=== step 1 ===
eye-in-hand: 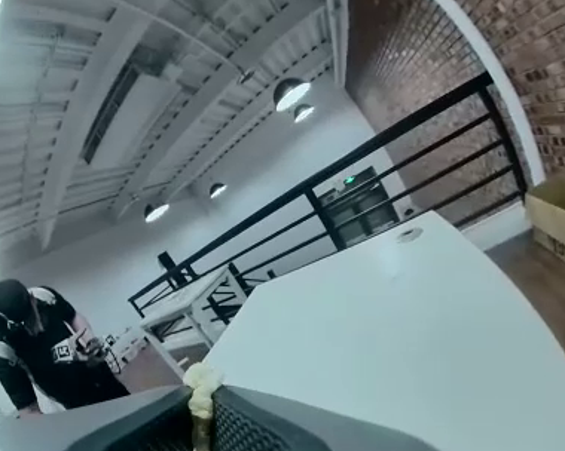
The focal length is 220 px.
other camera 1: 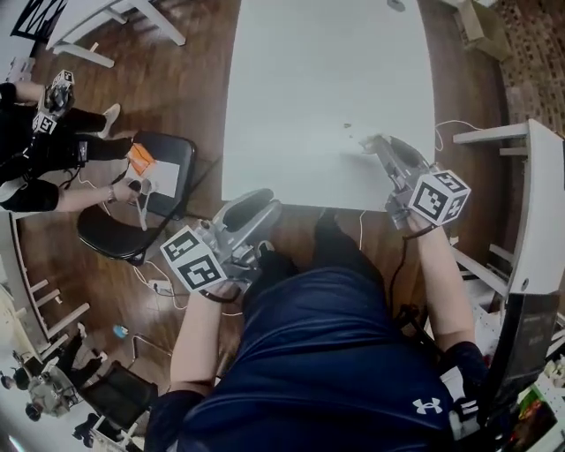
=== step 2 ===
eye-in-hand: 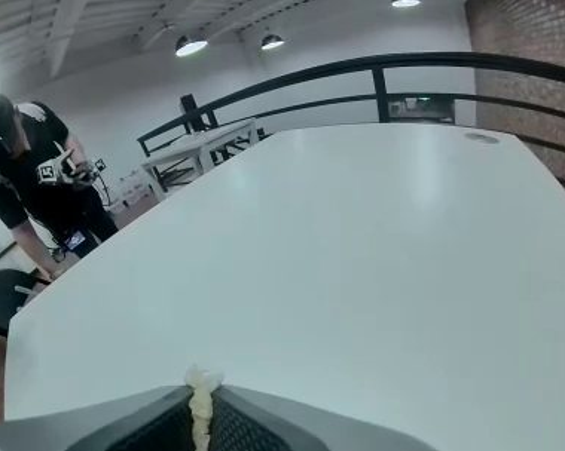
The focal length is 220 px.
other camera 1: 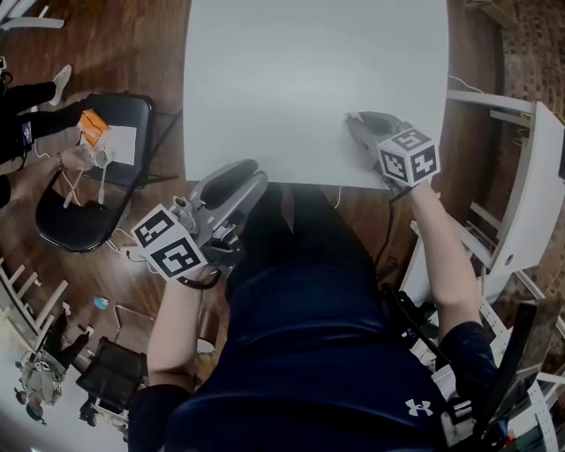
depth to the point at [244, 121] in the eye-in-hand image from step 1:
4.5 m.
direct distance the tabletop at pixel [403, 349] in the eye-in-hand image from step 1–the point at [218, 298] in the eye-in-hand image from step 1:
2.5 m.
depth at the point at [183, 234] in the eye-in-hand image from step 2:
0.3 m.
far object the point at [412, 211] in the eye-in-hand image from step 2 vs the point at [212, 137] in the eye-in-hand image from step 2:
The point at [212, 137] in the eye-in-hand image from step 2.
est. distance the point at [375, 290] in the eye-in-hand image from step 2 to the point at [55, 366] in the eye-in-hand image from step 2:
0.3 m.
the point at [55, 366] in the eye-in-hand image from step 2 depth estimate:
0.1 m.
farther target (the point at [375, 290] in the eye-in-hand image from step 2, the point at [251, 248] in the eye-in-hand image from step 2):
The point at [251, 248] in the eye-in-hand image from step 2.
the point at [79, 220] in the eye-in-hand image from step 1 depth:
3.1 m.
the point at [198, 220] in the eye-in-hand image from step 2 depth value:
0.3 m.
